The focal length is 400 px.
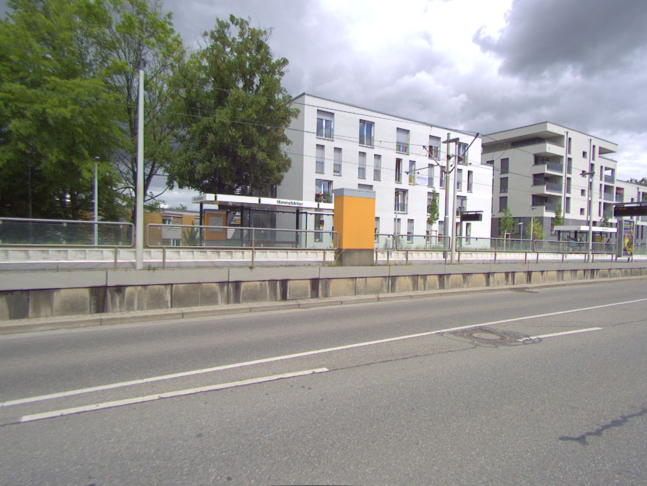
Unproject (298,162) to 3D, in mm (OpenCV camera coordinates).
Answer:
(-2223, -6894, 35611)

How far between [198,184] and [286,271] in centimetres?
1543

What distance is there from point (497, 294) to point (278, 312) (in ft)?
23.5

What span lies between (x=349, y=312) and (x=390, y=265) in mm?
3144

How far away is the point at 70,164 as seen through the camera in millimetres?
23849

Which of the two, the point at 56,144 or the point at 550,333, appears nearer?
the point at 550,333

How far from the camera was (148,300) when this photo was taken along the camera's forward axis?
7.86 m

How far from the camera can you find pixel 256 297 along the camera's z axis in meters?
9.19

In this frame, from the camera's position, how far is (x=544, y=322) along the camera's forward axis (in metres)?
7.92

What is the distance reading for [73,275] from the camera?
712 cm

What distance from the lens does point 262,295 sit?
9.26 metres

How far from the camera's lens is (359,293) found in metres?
10.8

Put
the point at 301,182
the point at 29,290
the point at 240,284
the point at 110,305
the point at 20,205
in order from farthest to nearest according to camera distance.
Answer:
the point at 301,182, the point at 20,205, the point at 240,284, the point at 110,305, the point at 29,290

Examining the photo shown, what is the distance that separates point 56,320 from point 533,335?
8.05 m

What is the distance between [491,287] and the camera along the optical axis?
1343cm

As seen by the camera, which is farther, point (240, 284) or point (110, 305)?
point (240, 284)

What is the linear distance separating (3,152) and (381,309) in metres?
23.0

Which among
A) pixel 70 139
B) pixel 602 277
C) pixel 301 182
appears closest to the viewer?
pixel 602 277

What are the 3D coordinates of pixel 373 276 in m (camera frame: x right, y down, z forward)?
(1.38, 0.91, 11.13)

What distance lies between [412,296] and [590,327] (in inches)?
177

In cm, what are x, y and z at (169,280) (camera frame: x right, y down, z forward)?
(-314, 74, 806)

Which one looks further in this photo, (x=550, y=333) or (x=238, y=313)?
(x=238, y=313)

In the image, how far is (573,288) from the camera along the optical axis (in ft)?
47.0
